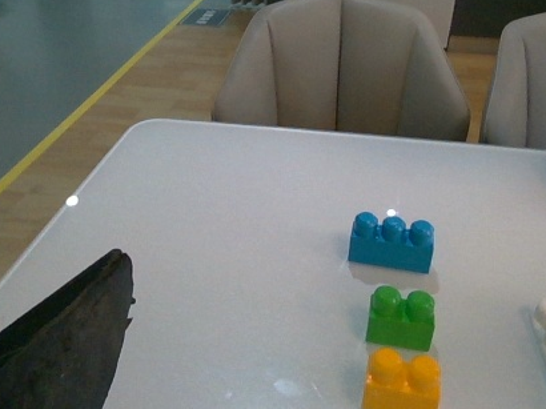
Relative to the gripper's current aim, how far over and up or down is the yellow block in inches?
right: 3 inches; down: 12 inches
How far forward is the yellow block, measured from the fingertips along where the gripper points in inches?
8 inches
